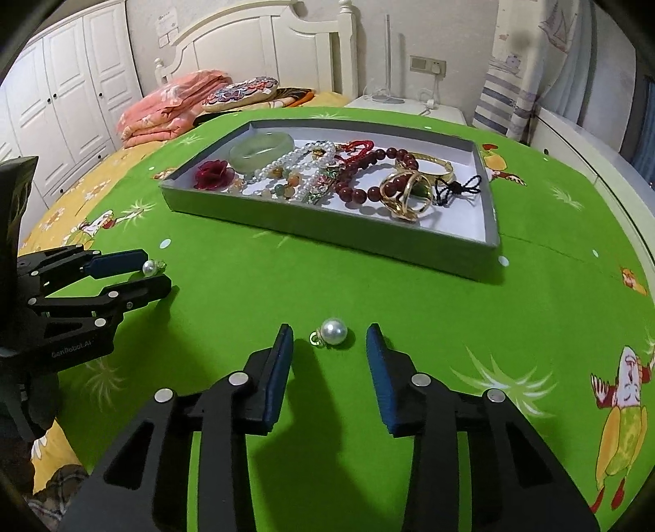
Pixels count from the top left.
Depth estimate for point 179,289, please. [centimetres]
Close to 15.8 cm.
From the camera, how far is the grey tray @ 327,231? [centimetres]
Somewhere near 16.2 cm.
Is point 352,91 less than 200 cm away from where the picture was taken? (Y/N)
Y.
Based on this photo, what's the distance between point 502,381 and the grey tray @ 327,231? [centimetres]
approx 14.0 cm
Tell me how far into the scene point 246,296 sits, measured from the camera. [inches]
5.9 in from the camera.
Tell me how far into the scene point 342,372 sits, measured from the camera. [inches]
The depth is 4.7 in.
